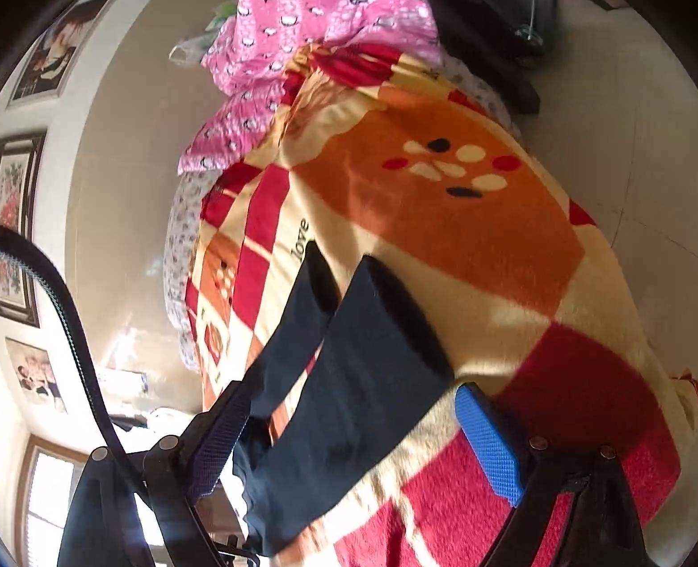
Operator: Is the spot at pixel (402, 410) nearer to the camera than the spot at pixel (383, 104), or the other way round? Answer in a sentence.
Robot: That would be the spot at pixel (402, 410).
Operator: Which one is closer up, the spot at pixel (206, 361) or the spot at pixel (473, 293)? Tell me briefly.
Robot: Closer: the spot at pixel (473, 293)
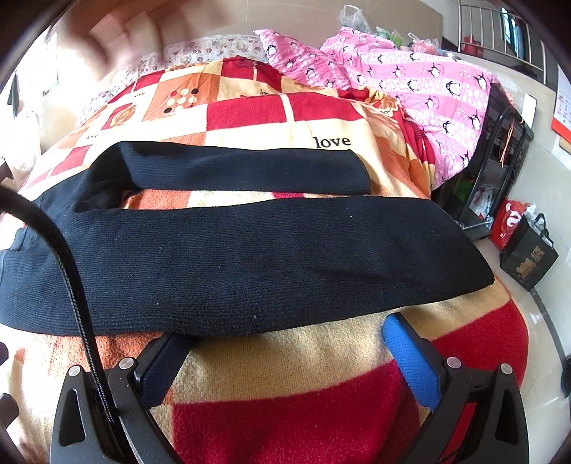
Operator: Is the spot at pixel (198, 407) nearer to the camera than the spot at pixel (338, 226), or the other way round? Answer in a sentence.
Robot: That would be the spot at pixel (198, 407).
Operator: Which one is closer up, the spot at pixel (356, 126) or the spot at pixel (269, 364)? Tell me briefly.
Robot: Closer: the spot at pixel (269, 364)
